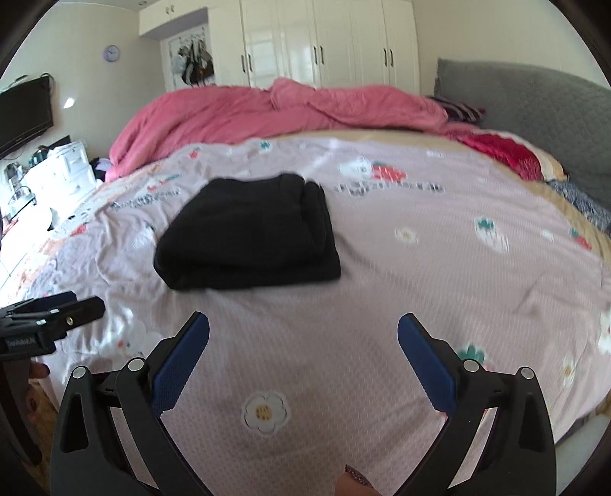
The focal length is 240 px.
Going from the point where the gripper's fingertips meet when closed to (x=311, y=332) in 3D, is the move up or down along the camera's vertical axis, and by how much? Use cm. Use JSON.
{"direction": "down", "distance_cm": 3.1}

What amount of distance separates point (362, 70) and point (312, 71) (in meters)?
0.571

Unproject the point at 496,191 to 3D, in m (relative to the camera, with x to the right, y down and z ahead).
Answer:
(0.427, -0.131, 0.376)

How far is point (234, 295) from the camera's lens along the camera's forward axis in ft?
0.752

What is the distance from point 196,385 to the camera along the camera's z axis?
14.9cm

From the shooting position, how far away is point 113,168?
0.817 m

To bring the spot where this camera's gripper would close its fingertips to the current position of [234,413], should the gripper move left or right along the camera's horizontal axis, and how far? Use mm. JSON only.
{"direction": "left", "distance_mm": 51}

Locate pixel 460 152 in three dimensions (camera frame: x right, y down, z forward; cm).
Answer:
(55.8, -34.8, 64.3)

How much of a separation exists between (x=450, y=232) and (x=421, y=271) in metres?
0.107

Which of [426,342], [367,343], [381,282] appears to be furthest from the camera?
[381,282]

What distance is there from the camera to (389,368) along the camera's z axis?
0.483 feet

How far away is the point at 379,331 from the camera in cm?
17.5

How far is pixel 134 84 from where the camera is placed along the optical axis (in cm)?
175.9

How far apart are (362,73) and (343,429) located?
292.0 cm

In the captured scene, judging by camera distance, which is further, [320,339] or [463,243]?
[463,243]

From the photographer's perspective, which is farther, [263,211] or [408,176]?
[408,176]

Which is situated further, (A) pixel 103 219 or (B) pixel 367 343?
(A) pixel 103 219

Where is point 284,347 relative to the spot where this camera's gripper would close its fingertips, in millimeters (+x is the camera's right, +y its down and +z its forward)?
(-17, 41, 46)

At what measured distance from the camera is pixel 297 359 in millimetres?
166

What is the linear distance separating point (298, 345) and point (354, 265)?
0.364ft

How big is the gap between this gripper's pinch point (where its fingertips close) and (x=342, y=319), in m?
0.074

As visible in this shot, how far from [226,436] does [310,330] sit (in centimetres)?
11.1

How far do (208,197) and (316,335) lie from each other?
0.243 meters

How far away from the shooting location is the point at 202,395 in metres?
0.143

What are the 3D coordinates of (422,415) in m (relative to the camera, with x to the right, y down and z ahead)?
(0.081, 0.113, 0.115)

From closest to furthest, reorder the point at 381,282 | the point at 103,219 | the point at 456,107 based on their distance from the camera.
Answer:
the point at 381,282 → the point at 103,219 → the point at 456,107

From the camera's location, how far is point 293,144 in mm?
692
